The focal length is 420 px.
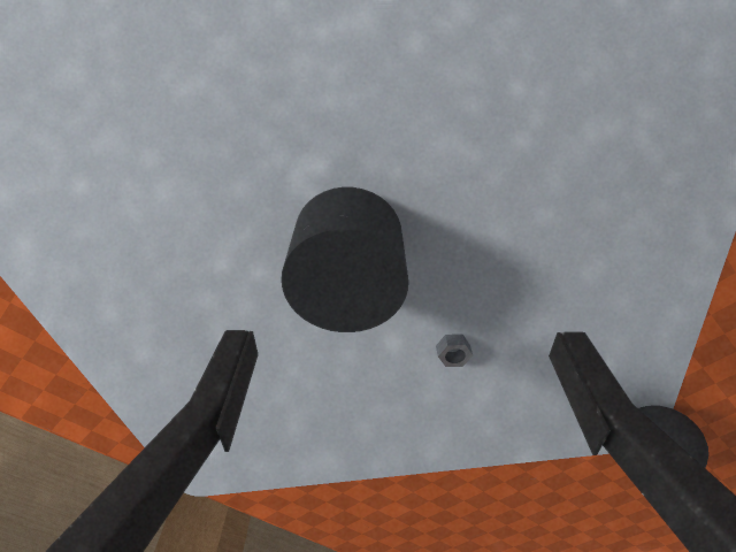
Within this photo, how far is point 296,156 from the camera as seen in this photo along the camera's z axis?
170 millimetres

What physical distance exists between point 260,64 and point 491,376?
0.20 m

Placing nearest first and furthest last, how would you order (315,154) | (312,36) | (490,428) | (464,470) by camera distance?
(312,36)
(315,154)
(490,428)
(464,470)

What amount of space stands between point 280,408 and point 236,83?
0.19 metres

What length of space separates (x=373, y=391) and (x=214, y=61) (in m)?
0.19

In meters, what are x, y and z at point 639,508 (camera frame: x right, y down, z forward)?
(0.214, 0.183, 0.332)

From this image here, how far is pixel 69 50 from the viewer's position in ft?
0.48

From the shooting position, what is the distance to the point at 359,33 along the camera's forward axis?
14.5 centimetres

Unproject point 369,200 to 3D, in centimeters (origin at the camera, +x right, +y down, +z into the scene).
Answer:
(0.1, -3.0, 17.1)

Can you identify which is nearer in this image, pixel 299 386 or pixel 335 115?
pixel 335 115

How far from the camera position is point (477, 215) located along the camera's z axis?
7.28 inches

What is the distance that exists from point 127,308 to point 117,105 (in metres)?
0.10

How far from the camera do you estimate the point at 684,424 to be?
232 millimetres

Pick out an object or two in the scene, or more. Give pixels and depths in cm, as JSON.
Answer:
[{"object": "cylinder", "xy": [346, 261], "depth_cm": 15.4}, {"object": "nut", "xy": [455, 355], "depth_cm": 23.0}]

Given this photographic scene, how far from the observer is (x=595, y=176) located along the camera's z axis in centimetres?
17.5

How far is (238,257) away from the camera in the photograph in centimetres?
19.7

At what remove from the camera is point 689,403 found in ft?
0.85

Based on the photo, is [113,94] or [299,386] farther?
[299,386]
